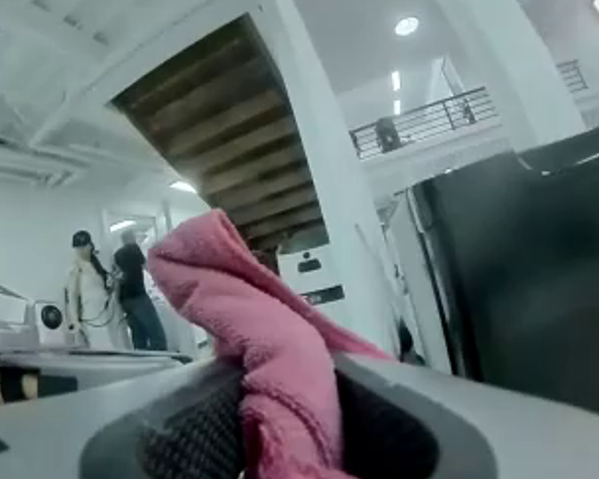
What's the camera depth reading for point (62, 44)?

approx. 123 centimeters

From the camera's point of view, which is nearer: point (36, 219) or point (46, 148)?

point (46, 148)

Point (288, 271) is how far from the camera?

approx. 213 centimeters

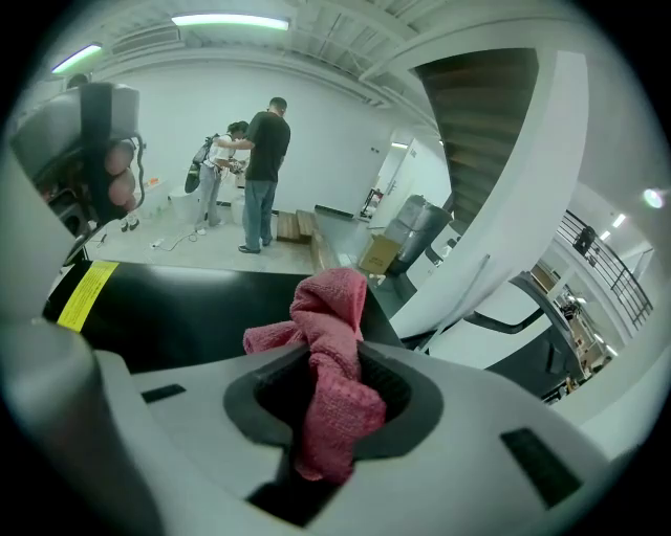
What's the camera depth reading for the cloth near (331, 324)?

approx. 10 centimeters

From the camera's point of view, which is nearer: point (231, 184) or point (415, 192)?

point (231, 184)

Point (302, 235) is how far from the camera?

approx. 242 centimeters

